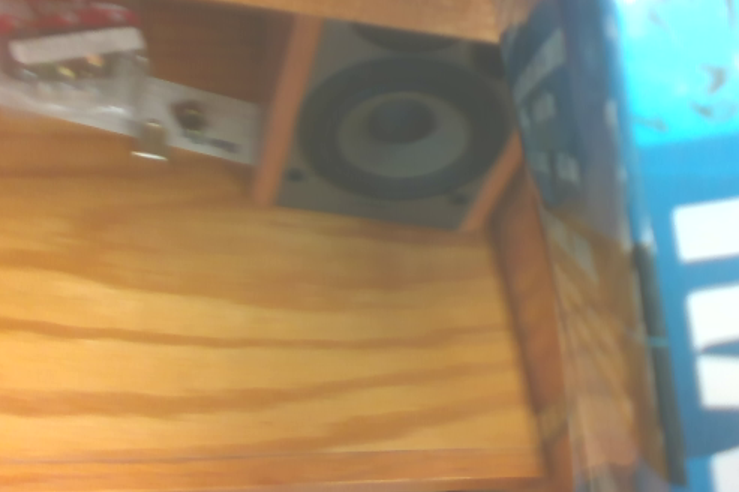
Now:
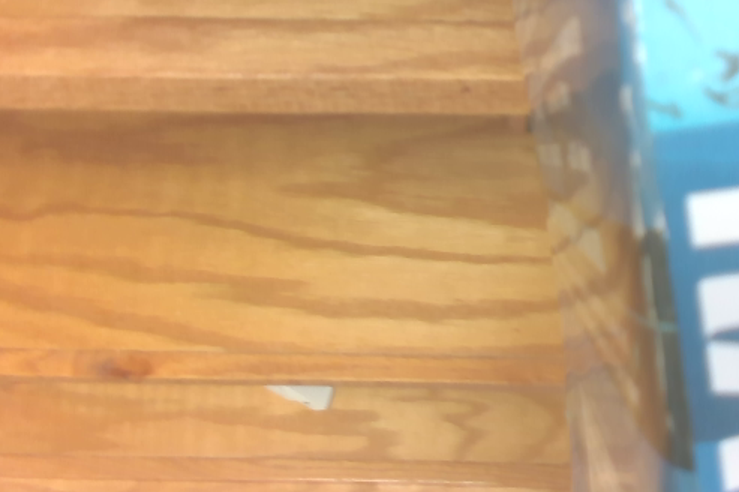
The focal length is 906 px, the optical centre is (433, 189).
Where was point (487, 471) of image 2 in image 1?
out of view
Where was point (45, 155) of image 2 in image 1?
out of view
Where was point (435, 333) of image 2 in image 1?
[192, 434]
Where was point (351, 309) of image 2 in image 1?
[81, 408]
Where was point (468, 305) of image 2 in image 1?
[234, 399]
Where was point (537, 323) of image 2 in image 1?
[317, 418]
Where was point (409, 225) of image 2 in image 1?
[162, 307]
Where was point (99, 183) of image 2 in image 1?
out of view
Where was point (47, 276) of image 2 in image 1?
out of view
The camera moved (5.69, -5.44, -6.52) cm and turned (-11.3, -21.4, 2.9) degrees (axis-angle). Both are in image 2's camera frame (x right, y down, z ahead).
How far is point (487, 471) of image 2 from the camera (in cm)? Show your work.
Same point in image 1: out of view, so can't triangulate
Estimated depth ≈ 84.4 cm
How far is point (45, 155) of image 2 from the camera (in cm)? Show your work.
Same point in image 1: out of view, so can't triangulate
Estimated depth ≈ 59.3 cm
